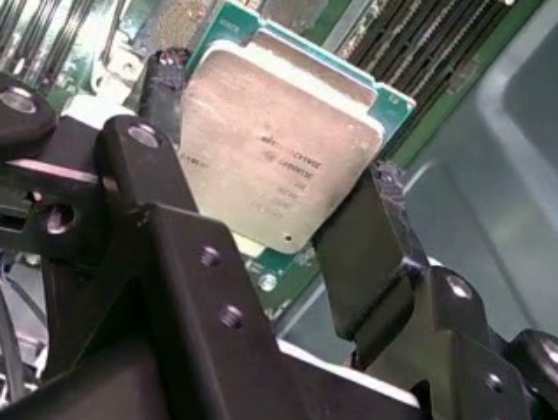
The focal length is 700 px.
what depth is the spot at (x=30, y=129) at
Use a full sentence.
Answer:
The camera sees the spot at (x=30, y=129) at a depth of 10.0 cm.
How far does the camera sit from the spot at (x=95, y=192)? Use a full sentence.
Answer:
From where the picture was taken, the spot at (x=95, y=192) is about 10.5 cm away.
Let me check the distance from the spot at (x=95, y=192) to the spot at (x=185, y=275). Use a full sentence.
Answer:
The spot at (x=95, y=192) and the spot at (x=185, y=275) are 3.1 cm apart.
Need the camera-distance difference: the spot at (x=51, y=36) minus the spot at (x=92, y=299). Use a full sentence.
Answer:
Taking the spot at (x=92, y=299) as the reference, the spot at (x=51, y=36) is farther away by 13.4 cm.
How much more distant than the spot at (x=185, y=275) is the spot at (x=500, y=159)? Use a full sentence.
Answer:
The spot at (x=500, y=159) sits deeper in the scene than the spot at (x=185, y=275), by 15.4 cm.
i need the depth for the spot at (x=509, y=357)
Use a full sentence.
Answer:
In this image, the depth of the spot at (x=509, y=357) is roughly 12.1 cm.
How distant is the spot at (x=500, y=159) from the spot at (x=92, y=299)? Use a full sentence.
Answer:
The actual distance between the spot at (x=92, y=299) and the spot at (x=500, y=159) is close to 17.3 cm.
